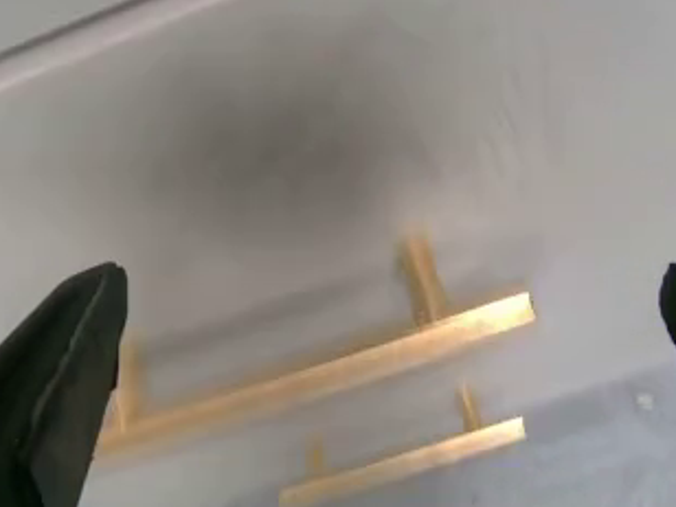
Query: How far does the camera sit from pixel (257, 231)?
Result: 19.1 cm
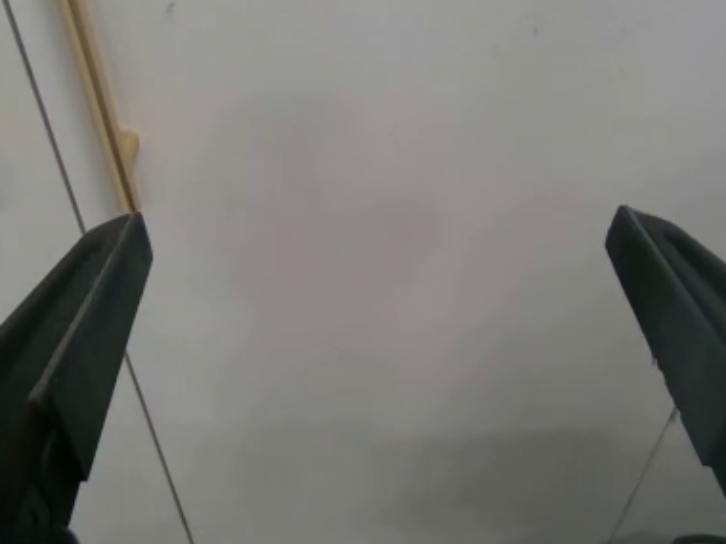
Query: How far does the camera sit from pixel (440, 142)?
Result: 31.0 cm
